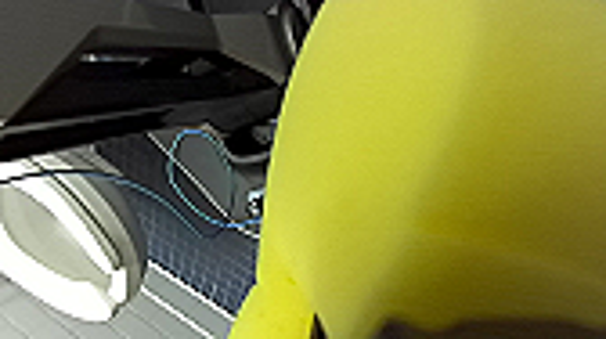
Question: What is the distance between the camera and the surface at (x=232, y=48)?
[A] 30.2cm [B] 57.7cm
Answer: [A] 30.2cm

Question: So how far away from us is the surface at (x=102, y=109) in this picture?
[A] 3.9cm [B] 11.2cm [C] 6.6cm [D] 19.0cm
Answer: [D] 19.0cm

Question: please estimate depth for the surface at (x=254, y=48)
[A] 32.6cm [B] 50.3cm
Answer: [A] 32.6cm

Question: Give me the depth of the surface at (x=247, y=88).
[A] 57.7cm [B] 17.6cm [C] 31.8cm [D] 104.5cm
Answer: [C] 31.8cm

Question: The surface at (x=73, y=106) is how far from the camera?
[A] 2.5cm [B] 4.8cm [C] 17.4cm [D] 9.1cm
Answer: [C] 17.4cm

Question: Taking 12cm as the threshold, is the surface at (x=88, y=48) beyond it from the camera?
[A] No [B] Yes
Answer: [B] Yes

Question: how far away is the surface at (x=236, y=138) from the camera in this shot
[A] 16.8cm [B] 87.3cm [C] 50.4cm [D] 29.1cm
Answer: [C] 50.4cm

